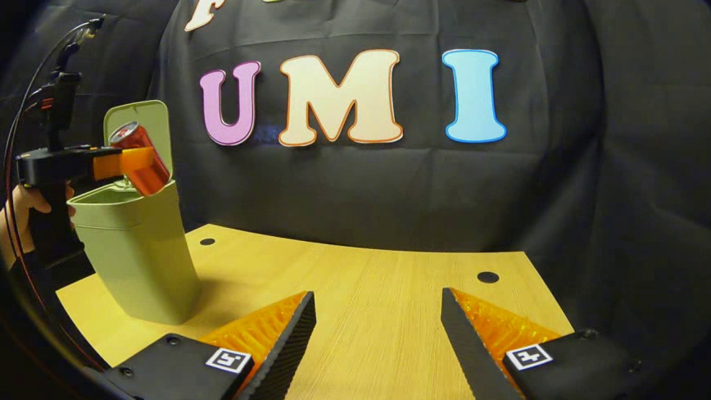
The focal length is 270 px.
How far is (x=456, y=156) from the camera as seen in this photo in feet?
2.153

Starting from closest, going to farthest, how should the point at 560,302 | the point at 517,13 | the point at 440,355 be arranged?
the point at 440,355
the point at 517,13
the point at 560,302

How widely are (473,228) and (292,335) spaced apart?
70.5cm

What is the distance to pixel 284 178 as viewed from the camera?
0.802 meters

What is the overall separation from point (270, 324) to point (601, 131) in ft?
3.152

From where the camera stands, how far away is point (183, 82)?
794mm

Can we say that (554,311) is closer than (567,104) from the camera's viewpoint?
Yes

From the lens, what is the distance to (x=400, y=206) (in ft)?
2.418

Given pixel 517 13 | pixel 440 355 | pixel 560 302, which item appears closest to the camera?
pixel 440 355

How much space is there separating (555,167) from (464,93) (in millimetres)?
374

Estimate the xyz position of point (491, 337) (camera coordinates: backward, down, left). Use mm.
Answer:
(-92, 73, -59)

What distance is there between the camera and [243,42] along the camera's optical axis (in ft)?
2.303

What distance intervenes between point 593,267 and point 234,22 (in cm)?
165.3

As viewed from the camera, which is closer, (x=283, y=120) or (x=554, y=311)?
(x=554, y=311)

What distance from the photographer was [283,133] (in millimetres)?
759

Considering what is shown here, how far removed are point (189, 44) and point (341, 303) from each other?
1.211 m

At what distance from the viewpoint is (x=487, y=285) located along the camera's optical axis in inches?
21.22

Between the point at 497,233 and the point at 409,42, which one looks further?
the point at 497,233

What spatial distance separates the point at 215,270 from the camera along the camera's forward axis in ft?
2.000

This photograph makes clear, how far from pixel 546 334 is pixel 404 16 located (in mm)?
866

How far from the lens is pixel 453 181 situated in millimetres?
678

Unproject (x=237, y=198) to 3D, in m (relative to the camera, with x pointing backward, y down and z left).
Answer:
(-0.868, 0.003, 0.422)

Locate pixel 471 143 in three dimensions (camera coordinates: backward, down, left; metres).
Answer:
(-0.636, -0.171, -0.312)
